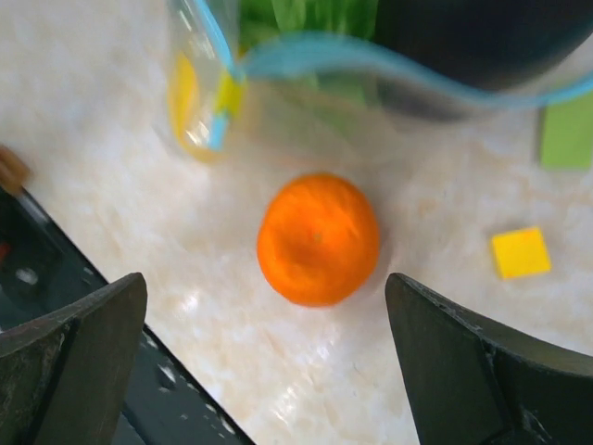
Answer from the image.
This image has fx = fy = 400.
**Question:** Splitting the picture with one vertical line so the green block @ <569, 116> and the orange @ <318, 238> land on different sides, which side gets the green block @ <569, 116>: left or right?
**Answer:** right

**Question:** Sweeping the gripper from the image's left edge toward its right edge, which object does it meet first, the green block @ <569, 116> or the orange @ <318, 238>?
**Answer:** the orange

